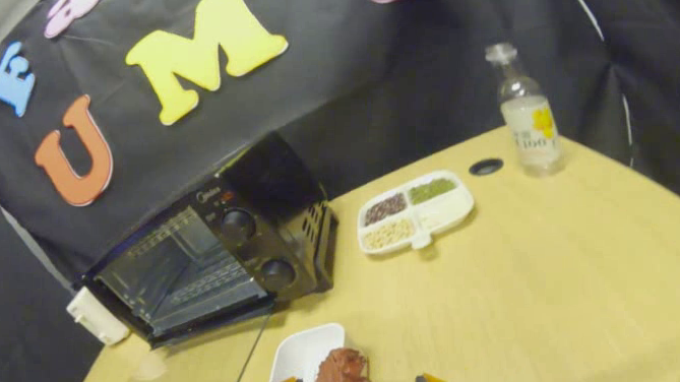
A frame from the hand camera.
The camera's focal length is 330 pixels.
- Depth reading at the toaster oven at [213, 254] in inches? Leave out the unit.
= 23.4
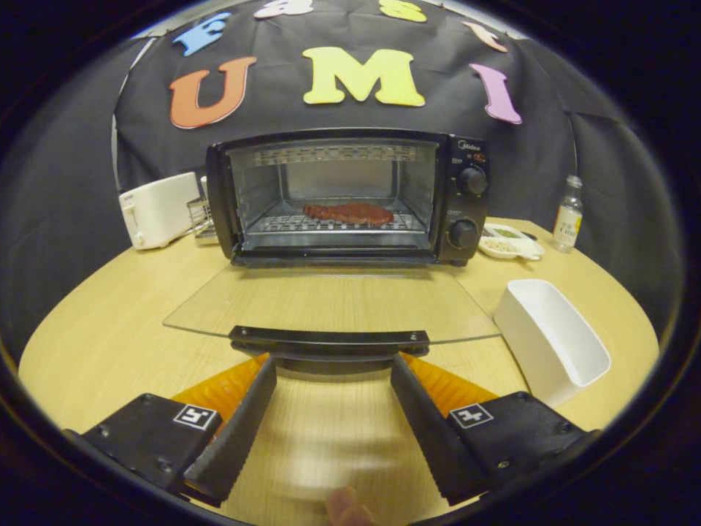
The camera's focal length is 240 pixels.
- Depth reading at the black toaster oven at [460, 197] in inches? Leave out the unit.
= 10.1
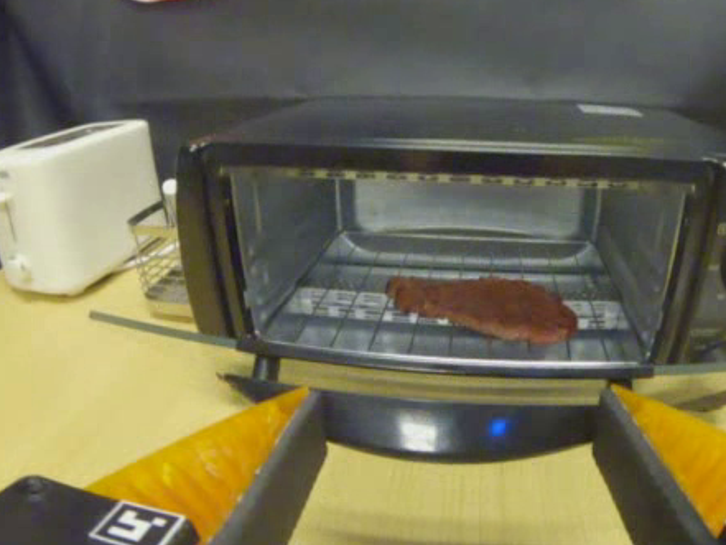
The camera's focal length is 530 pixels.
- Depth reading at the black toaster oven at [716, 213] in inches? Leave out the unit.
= 8.8
